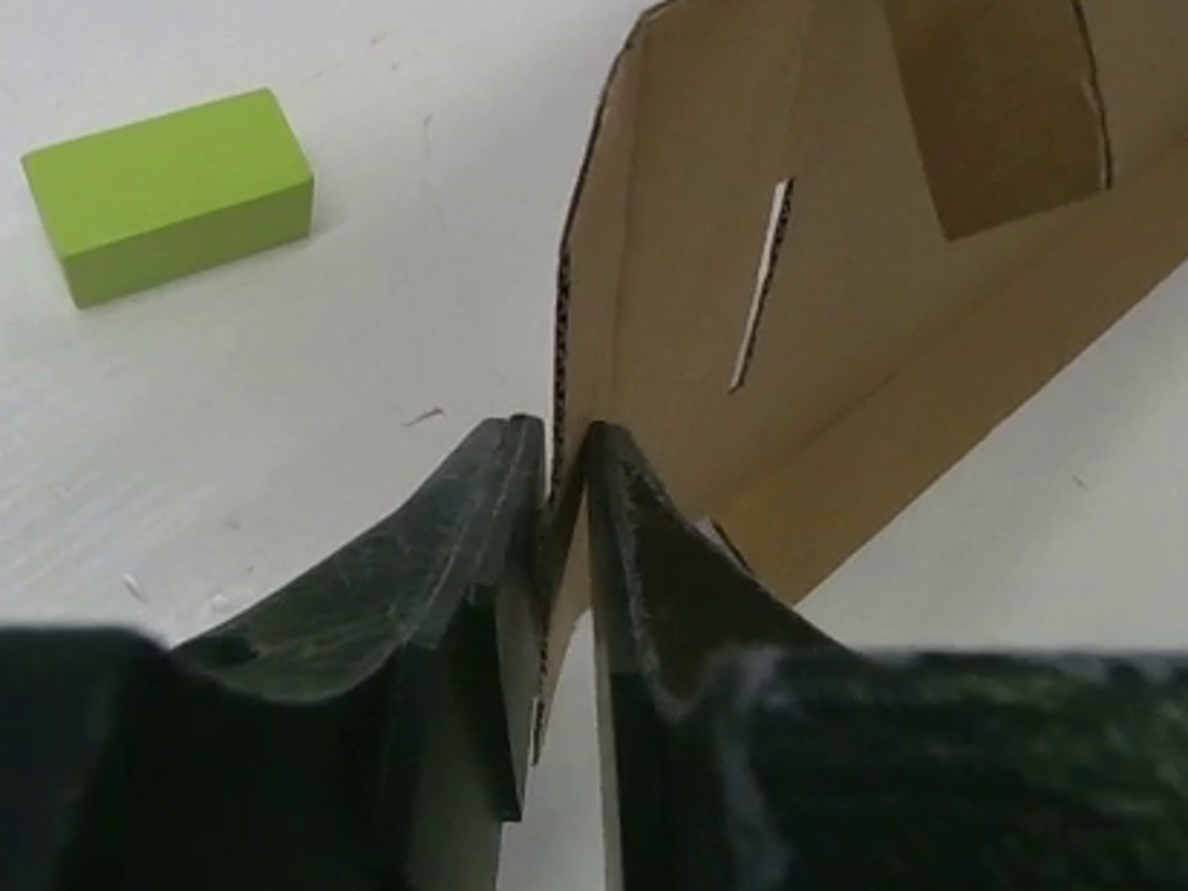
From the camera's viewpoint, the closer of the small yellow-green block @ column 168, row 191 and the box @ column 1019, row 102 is the box.
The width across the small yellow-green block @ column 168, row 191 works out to 3.2 cm.
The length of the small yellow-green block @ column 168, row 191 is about 5.1 cm.
